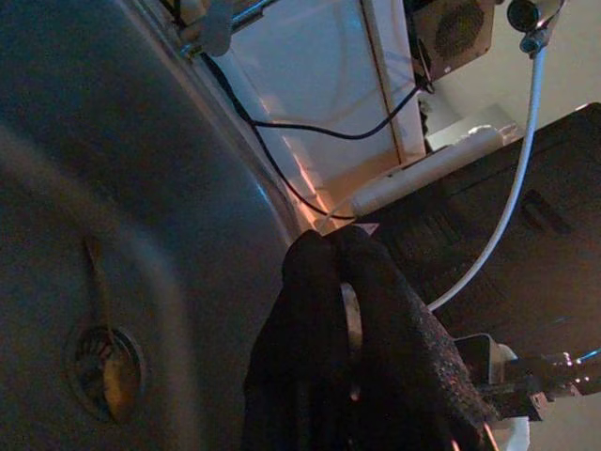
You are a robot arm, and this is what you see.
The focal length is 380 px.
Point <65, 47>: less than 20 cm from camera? no
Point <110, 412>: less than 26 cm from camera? no
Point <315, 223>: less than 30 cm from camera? no
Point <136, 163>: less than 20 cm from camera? no
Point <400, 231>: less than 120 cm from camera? yes
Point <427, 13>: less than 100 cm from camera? yes
